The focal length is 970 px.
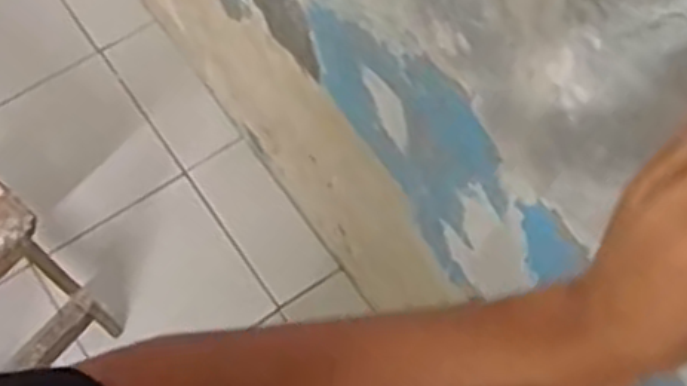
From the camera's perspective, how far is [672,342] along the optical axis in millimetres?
414

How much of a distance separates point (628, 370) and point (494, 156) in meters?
0.44

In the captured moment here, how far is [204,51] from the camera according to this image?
165.2cm

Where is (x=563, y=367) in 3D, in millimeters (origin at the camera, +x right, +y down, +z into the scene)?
(99, 79, 437)

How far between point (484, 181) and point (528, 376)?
1.532 feet

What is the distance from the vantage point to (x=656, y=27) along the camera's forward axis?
21.63 inches

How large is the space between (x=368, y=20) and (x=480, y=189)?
19.1 centimetres

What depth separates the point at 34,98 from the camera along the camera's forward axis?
179.3cm

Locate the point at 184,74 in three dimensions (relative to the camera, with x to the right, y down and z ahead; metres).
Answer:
(-0.289, -0.215, 1.781)

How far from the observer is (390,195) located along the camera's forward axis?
1480 millimetres

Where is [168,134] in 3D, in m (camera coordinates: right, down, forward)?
(-0.315, -0.105, 1.755)

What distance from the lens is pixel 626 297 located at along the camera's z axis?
1.362 ft

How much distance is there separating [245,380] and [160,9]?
4.145ft

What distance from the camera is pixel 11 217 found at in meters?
1.15

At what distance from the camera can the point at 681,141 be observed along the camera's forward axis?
1.365 ft

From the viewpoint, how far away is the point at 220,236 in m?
1.70
